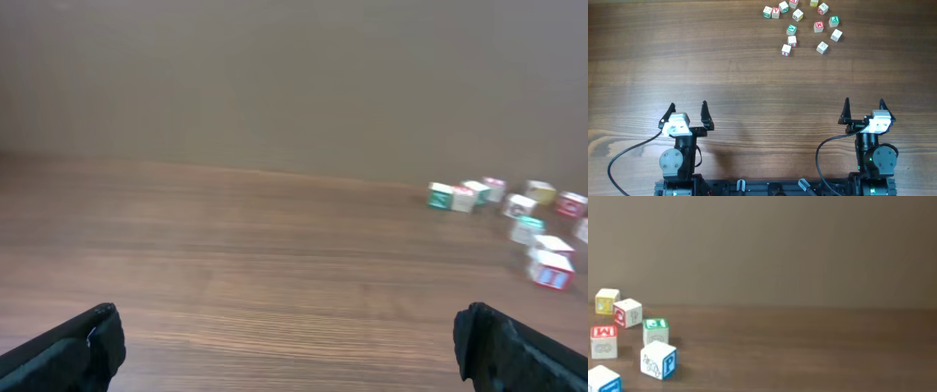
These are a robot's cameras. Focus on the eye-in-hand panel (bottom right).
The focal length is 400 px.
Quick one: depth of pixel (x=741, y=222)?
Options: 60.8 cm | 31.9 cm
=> 60.8 cm
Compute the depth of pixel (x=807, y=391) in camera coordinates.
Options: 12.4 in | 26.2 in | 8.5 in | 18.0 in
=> 18.0 in
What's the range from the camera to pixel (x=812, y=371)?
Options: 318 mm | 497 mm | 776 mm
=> 497 mm
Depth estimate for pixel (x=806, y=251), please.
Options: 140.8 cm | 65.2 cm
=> 65.2 cm
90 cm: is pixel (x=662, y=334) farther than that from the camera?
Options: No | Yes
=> No
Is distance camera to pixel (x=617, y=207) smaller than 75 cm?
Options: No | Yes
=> Yes
